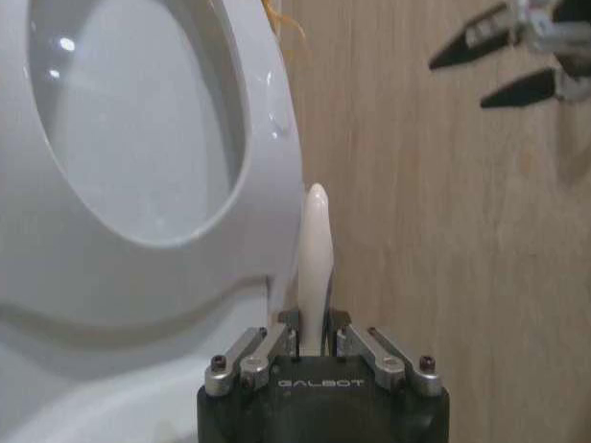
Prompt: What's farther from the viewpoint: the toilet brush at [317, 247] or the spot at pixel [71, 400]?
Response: I think the spot at pixel [71, 400].

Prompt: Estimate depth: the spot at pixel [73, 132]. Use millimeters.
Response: The camera is 296mm from the spot at pixel [73, 132].

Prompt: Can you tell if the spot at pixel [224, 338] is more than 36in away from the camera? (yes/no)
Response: no

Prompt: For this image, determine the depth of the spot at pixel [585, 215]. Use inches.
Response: Approximately 18.0in.

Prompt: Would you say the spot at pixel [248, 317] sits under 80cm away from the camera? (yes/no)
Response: yes

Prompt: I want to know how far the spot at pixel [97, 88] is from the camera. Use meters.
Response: Depth: 0.322m.

